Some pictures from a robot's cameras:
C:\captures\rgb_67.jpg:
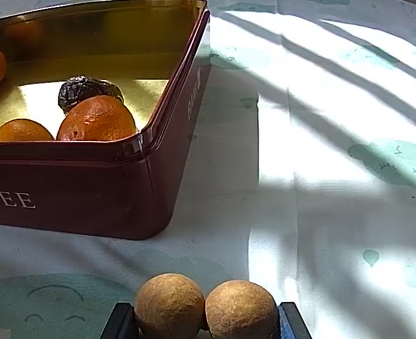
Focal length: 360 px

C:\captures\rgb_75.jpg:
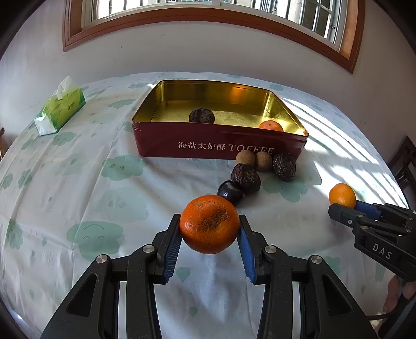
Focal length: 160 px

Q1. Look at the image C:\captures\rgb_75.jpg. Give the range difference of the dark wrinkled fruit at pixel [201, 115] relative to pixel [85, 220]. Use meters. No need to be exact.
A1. 0.10 metres

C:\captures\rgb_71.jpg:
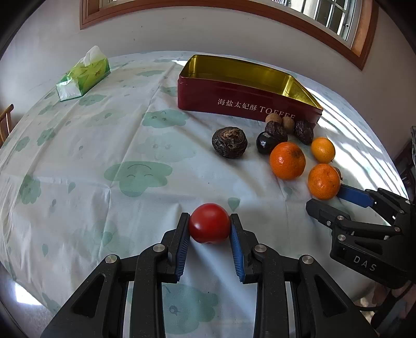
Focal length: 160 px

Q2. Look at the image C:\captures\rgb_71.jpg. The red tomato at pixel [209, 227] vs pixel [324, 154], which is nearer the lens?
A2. The red tomato at pixel [209, 227]

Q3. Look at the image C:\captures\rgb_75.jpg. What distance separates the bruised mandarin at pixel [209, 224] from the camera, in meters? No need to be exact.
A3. 0.09 metres

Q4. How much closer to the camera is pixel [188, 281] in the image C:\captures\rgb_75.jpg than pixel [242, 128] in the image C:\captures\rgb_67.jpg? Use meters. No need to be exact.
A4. 0.09 metres

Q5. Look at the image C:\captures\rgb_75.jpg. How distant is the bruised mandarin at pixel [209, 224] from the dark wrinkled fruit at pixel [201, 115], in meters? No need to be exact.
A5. 0.18 metres

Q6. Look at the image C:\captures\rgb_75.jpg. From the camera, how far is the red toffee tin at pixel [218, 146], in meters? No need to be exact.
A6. 0.19 metres

